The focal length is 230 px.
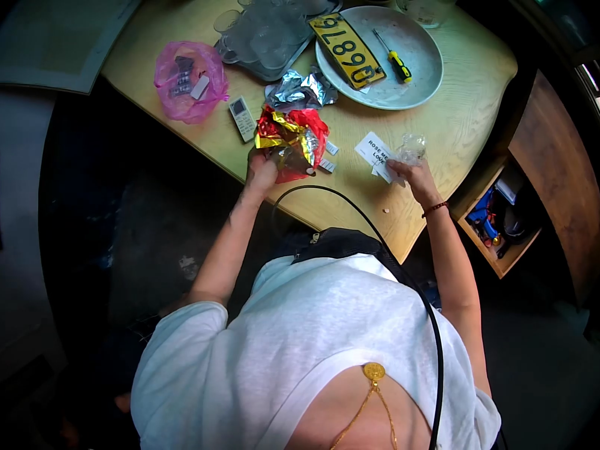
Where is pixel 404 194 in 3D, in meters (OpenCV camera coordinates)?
(0.248, -0.072, 0.504)

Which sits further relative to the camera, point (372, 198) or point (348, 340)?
point (372, 198)

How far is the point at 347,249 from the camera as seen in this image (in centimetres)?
38.4

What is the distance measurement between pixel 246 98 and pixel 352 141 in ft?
0.976

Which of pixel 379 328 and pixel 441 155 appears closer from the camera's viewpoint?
pixel 379 328

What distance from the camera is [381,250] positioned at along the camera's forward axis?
0.378 m

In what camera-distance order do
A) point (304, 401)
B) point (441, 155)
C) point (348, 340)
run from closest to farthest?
1. point (304, 401)
2. point (348, 340)
3. point (441, 155)

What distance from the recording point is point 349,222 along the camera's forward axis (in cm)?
53.9

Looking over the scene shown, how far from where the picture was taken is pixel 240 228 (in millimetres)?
378

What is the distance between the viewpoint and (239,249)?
388 millimetres

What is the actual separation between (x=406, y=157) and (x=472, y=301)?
0.931 feet

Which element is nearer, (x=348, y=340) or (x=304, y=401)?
(x=304, y=401)

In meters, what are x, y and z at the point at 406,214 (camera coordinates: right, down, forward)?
(0.254, -0.025, 0.510)

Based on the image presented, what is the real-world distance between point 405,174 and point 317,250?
21.7cm

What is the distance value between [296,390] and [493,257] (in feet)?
1.972

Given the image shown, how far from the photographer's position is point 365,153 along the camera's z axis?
424mm

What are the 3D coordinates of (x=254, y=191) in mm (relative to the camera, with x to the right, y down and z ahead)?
(-74, -56, 371)

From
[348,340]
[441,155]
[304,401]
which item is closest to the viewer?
[304,401]

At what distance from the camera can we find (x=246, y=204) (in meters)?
0.372

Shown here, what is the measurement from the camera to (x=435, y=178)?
18.91 inches

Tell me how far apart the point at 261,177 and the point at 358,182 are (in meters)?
0.250

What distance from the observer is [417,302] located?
0.232 meters

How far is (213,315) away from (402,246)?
0.463 meters
